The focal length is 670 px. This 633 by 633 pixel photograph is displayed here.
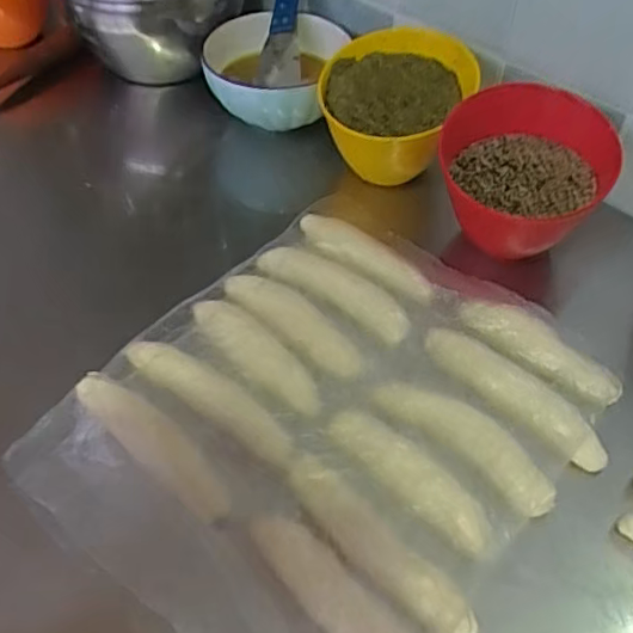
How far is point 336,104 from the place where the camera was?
0.710m

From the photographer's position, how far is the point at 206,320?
23.58 inches

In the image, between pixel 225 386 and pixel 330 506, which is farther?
pixel 225 386

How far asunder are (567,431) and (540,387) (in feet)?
0.146

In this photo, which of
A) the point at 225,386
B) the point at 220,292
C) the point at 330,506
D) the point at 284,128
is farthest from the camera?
the point at 284,128

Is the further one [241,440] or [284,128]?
[284,128]

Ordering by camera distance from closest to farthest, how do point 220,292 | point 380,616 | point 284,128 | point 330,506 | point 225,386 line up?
point 380,616 → point 330,506 → point 225,386 → point 220,292 → point 284,128

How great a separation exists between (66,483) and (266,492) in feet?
0.504

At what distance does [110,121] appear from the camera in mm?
899

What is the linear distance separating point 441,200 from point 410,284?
0.562 ft

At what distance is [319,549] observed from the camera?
469 millimetres

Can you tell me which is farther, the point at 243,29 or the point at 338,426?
the point at 243,29

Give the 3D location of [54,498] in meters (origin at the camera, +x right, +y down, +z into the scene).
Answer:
(-0.196, 0.136, 0.502)

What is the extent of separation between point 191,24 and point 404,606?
70.1 centimetres

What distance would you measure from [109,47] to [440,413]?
0.604 meters

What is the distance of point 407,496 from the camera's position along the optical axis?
490 mm

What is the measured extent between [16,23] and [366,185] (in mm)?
512

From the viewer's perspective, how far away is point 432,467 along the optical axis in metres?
0.506

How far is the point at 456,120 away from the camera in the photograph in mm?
664

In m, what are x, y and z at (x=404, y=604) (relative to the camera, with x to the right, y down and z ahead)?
(0.058, 0.192, 0.446)

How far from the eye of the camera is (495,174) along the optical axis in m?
0.670

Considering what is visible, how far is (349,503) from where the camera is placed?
48.7 cm

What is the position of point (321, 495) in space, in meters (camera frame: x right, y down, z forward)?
(0.004, 0.130, 0.491)
